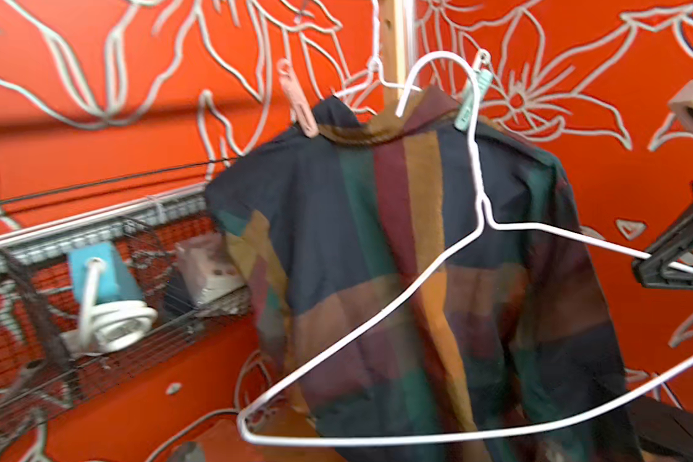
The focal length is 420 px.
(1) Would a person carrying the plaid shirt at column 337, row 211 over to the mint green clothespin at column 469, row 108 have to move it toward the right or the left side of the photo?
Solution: Right
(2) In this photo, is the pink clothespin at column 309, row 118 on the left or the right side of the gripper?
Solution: Left
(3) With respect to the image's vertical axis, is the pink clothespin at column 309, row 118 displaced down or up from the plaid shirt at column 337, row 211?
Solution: Up
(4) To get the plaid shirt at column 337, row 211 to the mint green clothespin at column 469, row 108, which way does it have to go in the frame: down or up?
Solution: Up
